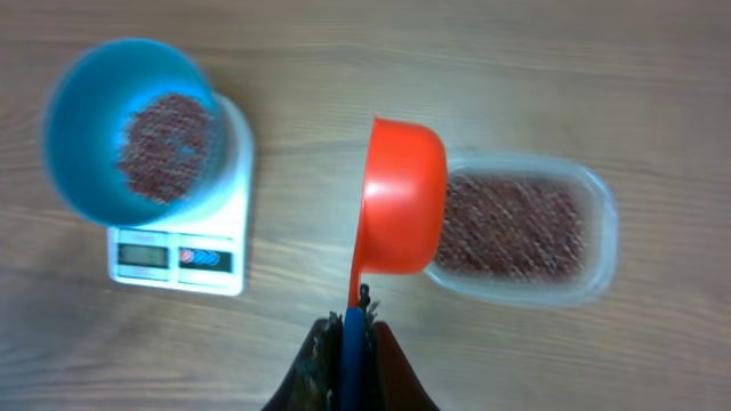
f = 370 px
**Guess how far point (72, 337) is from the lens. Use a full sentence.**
The z-distance from the camera to point (72, 337) is 43.3 centimeters.

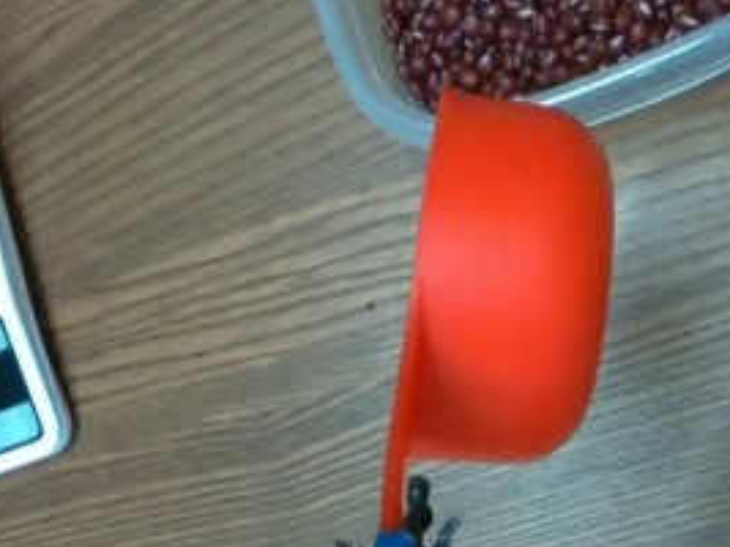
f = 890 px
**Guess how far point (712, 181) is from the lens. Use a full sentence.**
The z-distance from the camera to point (712, 181) is 29.9 centimeters.

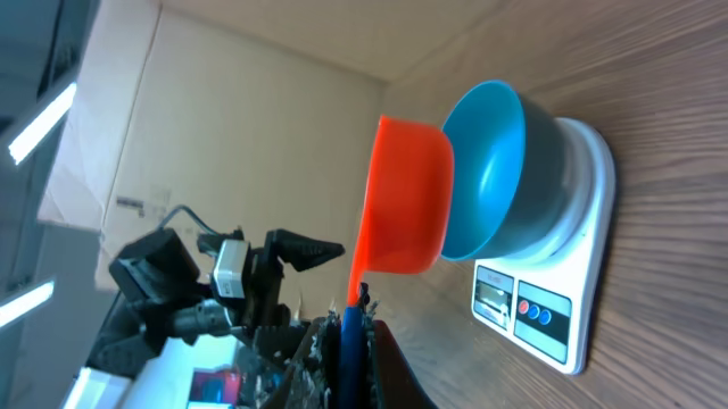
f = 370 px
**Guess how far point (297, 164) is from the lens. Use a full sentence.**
The z-distance from the camera to point (297, 164) is 107.8 centimeters.

